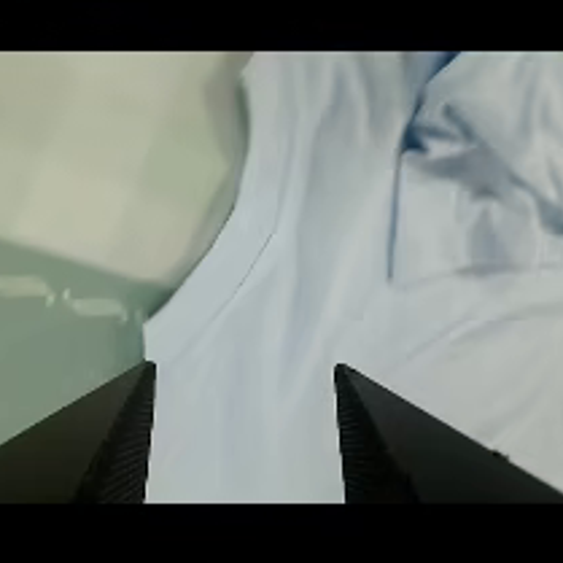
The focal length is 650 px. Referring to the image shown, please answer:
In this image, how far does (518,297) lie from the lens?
0.457 meters

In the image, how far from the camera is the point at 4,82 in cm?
24.6

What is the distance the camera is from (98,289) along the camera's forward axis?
0.943 ft

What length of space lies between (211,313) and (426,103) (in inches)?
6.60

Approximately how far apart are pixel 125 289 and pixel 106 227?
3.0cm

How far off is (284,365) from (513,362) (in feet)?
0.673

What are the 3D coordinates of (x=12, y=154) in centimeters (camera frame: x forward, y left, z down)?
(25.4, 10.7, -5.0)

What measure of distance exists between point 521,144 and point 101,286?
0.277 metres

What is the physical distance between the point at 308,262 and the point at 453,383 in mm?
164

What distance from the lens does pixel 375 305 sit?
0.385 meters

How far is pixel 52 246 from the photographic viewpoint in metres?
0.272

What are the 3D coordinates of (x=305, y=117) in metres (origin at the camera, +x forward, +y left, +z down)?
(0.324, -0.012, -0.082)

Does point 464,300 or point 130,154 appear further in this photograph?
point 464,300

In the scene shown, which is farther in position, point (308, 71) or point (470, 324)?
point (470, 324)

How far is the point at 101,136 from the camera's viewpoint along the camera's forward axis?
0.889 ft

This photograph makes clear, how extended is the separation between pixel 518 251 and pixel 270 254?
0.197m

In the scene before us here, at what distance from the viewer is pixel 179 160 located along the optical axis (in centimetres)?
29.4

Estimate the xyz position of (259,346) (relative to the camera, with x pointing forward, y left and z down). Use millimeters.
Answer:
(346, 12, 35)

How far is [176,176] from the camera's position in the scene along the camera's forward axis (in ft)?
0.966

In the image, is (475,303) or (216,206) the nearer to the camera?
(216,206)

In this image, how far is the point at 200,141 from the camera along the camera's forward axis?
297 mm
